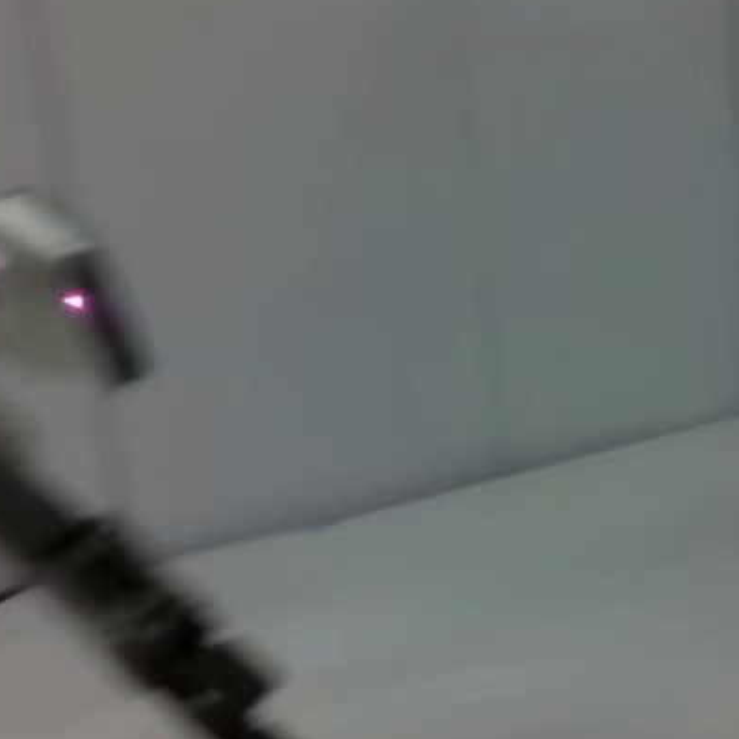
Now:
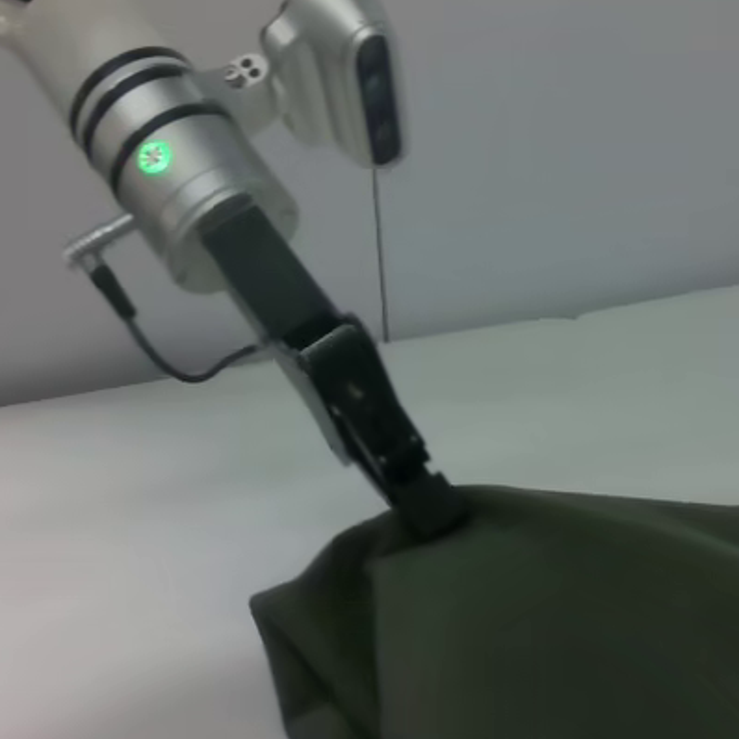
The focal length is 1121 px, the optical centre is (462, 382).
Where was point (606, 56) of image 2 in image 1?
[347, 273]
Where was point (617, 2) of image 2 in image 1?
[354, 223]
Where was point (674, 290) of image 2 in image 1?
[433, 491]
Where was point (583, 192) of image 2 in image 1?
[335, 401]
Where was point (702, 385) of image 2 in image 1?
[460, 586]
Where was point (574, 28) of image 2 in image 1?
[314, 248]
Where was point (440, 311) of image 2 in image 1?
[194, 530]
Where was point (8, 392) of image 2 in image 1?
out of view
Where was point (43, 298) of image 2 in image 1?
out of view
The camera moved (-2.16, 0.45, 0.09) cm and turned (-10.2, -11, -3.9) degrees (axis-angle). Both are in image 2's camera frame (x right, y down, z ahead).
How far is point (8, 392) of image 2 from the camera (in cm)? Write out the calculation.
In image 1: out of view, so can't triangulate
Depth by eye ~ 83.8 cm
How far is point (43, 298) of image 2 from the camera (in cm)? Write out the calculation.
In image 1: out of view, so can't triangulate
Depth by eye ~ 82.7 cm
